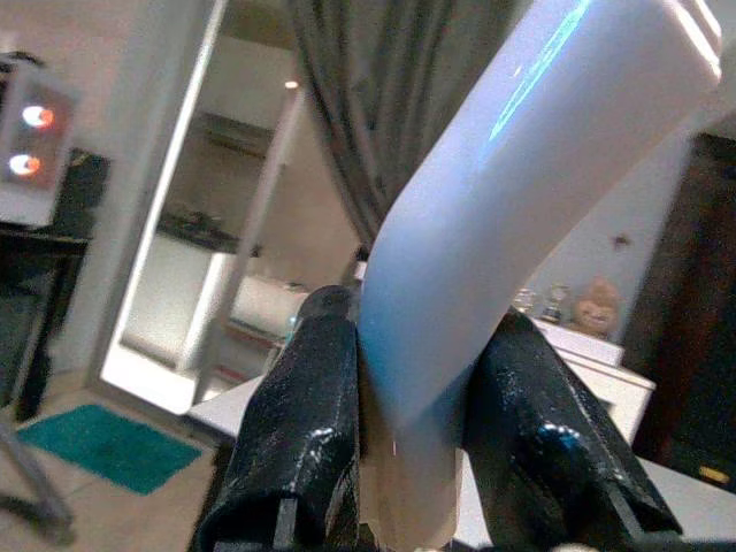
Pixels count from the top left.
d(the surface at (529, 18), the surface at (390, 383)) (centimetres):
5.5
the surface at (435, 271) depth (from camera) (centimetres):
6.4
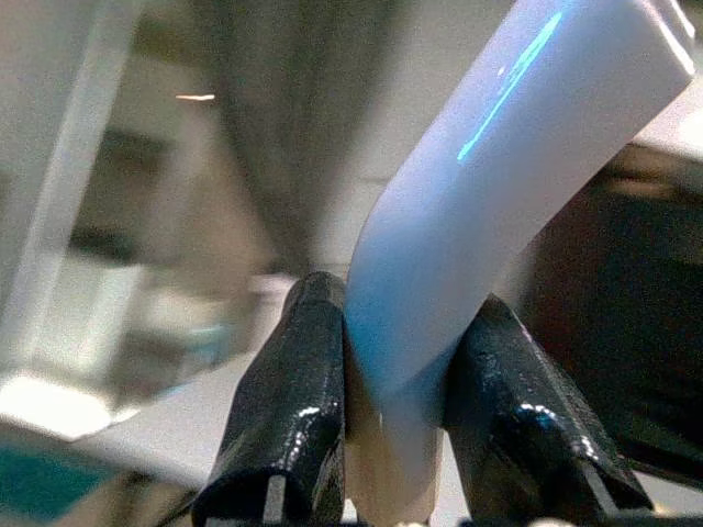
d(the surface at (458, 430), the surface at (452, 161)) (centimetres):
4.2
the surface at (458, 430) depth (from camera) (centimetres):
7.1
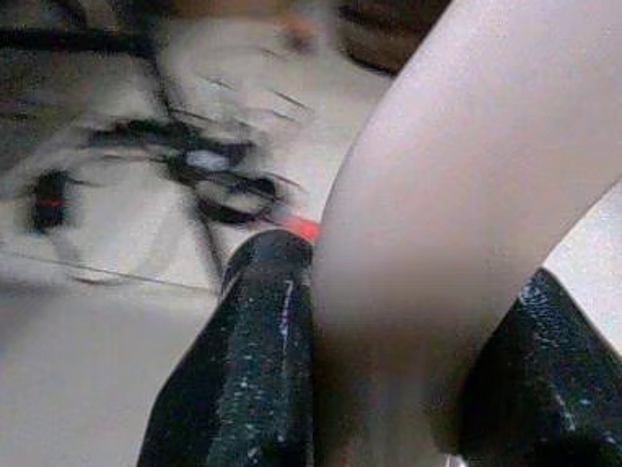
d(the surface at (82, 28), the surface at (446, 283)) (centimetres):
85.9
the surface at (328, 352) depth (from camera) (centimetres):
7.0
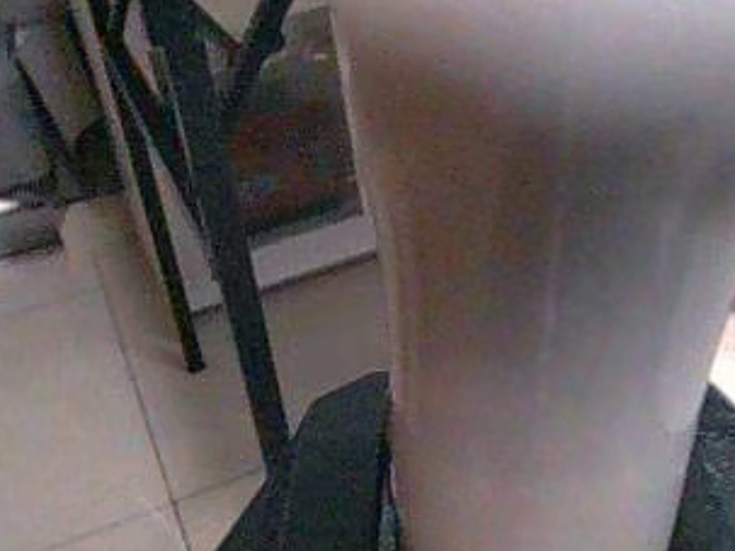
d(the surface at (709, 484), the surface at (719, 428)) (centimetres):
0.6
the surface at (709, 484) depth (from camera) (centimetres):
6.7
